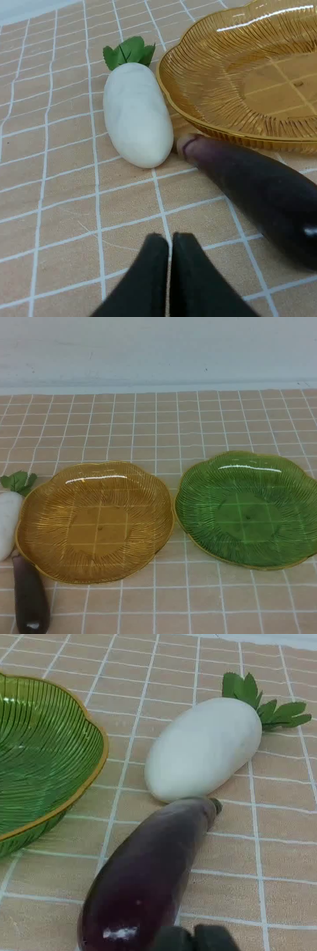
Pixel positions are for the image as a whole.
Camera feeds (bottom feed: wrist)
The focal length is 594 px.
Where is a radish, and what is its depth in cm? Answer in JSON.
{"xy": [204, 748], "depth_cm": 40.6}
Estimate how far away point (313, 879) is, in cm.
36.6
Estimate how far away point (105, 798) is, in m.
0.418
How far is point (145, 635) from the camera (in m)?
0.712
